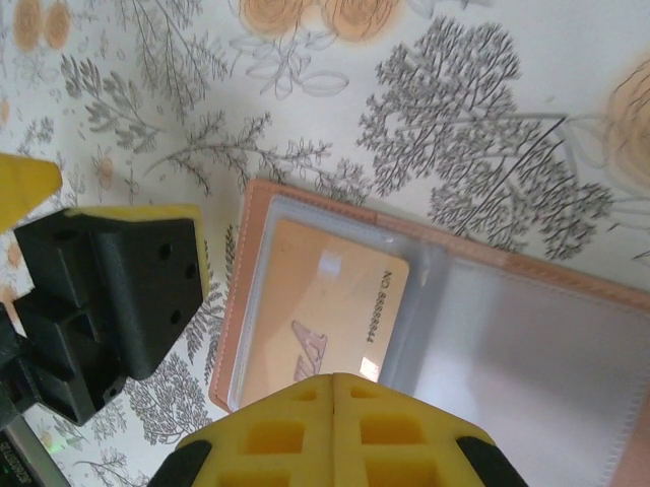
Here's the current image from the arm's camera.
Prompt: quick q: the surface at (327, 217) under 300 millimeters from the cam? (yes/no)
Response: Yes

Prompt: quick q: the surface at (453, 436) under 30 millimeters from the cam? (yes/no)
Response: No

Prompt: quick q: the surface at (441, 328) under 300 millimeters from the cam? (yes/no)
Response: Yes

